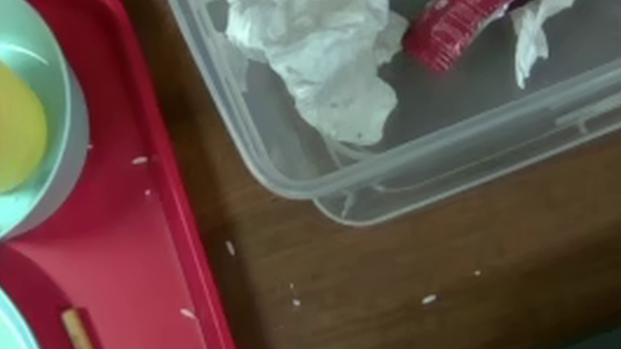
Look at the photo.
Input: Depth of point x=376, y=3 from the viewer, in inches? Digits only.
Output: 12.1
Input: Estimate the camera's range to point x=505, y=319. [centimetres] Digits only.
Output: 31.6
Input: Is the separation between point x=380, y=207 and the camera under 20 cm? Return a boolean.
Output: false
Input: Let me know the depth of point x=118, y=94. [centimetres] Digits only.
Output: 35.4
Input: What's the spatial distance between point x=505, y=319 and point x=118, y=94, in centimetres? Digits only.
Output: 19.9
